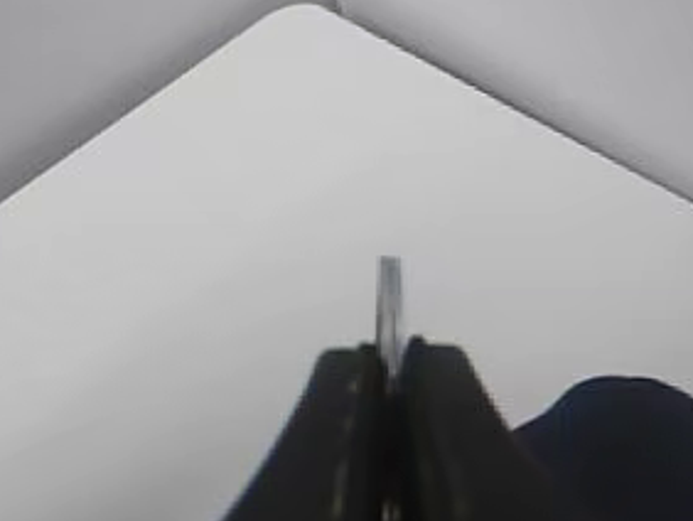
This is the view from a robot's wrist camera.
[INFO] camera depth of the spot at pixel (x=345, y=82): 0.70 m
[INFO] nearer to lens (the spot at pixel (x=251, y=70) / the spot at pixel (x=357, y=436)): the spot at pixel (x=357, y=436)
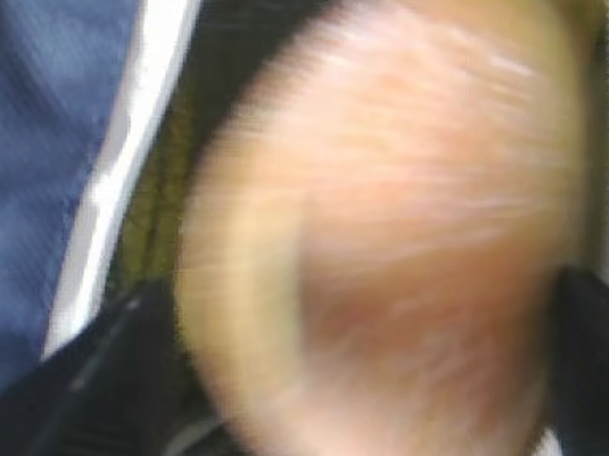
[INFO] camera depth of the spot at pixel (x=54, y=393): 0.09 m
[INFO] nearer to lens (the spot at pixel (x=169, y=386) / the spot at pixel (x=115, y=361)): the spot at pixel (x=115, y=361)
